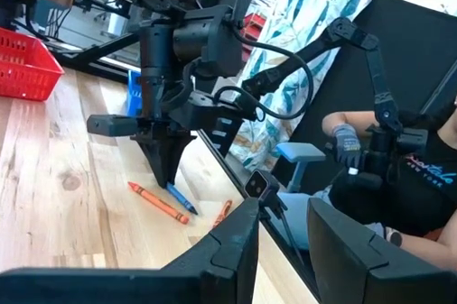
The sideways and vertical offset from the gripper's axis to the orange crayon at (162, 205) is 13.7 centimetres to the left and 12.6 centimetres down.
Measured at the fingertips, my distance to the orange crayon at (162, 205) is 30.2 centimetres.
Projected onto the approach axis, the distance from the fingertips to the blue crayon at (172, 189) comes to 27.8 centimetres.
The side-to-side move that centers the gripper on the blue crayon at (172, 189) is 13.5 centimetres to the left.
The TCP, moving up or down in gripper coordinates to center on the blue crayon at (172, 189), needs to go 12.2 centimetres down.
